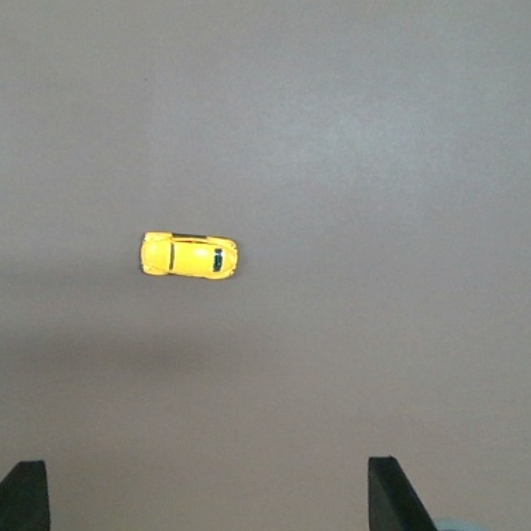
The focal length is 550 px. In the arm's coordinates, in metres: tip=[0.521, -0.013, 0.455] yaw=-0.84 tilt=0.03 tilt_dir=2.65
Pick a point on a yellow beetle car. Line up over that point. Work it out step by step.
Yellow beetle car: pixel (209, 258)
Where the gripper would land: (244, 269)
Gap right in the image ~ -0.036 m
Gap up in the image ~ 0.016 m
Image right, in the arm's axes = (cos(yaw), sin(yaw)) = (cos(-0.84), sin(-0.84)) = (0.667, -0.745)
Image up, in the arm's axes = (-sin(yaw), cos(yaw)) = (0.745, 0.667)
Move = gap right * image right + gap up * image up = -0.036 * (0.667, -0.745) + 0.016 * (0.745, 0.667) = (-0.012, 0.037) m
New position = tip + move = (0.521, -0.013) + (-0.012, 0.037) = (0.509, 0.024) m
Length of the move = sqrt((-0.012)**2 + 0.037**2) = 0.039 m
Lined up already (within 0.02 m)? 0.039 >= 0.02, so no
